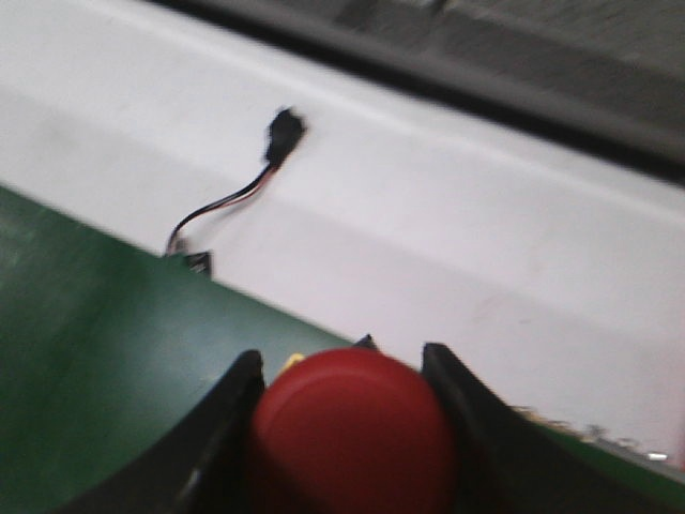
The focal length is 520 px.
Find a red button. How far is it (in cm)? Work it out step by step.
Pixel: (353, 434)
Opposite edges: (252, 431), (448, 431)
Apparent size = 448 - 252 = 196 px
Physical size ≈ 3.3 cm
Distance from the camera = focal length × physical size / apparent size = 520 × 3.3 / 196 = 8.8 cm
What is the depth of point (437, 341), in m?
0.31
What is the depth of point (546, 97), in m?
0.31
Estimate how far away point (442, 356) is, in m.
0.11
